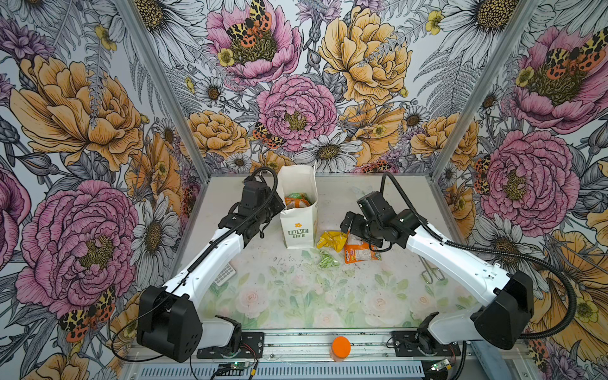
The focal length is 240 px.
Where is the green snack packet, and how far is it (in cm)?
(302, 195), 98.3 cm
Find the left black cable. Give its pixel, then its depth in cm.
(276, 190), 62.5 cm
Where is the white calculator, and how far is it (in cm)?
(228, 271), 89.6 cm
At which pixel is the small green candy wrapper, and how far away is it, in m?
(326, 260), 0.895 m
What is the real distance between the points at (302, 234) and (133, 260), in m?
0.554
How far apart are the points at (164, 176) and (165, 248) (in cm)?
27.7
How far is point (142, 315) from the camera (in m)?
0.419
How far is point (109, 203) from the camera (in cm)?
67.5
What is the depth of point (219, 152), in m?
1.175
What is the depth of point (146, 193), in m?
0.829
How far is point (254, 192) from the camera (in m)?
0.606
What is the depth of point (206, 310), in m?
0.820
